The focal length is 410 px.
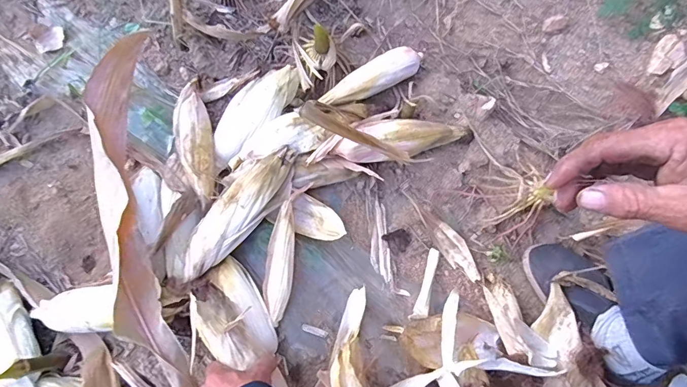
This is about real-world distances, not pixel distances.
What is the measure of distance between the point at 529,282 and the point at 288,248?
40.8 cm

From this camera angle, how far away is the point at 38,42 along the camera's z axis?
81.8 centimetres

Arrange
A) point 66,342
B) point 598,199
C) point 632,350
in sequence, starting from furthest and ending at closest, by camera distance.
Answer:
point 66,342
point 632,350
point 598,199

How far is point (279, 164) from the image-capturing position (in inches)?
26.24

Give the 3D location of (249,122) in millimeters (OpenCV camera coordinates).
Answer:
(-167, -128, 727)

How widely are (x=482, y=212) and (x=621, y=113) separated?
28.6cm

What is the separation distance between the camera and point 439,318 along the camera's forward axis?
64.1 cm

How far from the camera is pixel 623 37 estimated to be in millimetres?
710

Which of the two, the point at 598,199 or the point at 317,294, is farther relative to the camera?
the point at 317,294

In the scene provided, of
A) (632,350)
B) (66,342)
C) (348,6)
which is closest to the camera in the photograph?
(632,350)

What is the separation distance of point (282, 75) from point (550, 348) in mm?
631

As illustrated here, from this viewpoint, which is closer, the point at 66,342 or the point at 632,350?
the point at 632,350

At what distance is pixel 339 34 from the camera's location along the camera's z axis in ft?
2.656

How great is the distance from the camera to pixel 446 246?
0.708m

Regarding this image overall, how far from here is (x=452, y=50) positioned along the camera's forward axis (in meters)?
0.784

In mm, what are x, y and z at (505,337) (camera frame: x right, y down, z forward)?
(251, 224, 630)

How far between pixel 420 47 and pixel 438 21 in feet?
0.190

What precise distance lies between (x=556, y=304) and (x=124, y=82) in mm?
818

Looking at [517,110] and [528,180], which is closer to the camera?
[528,180]

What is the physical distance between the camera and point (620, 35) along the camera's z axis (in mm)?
711

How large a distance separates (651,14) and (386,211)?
1.853 feet

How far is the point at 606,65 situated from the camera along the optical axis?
70.5 centimetres

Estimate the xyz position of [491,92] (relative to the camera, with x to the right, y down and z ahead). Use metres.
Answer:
(0.282, -0.192, 0.774)
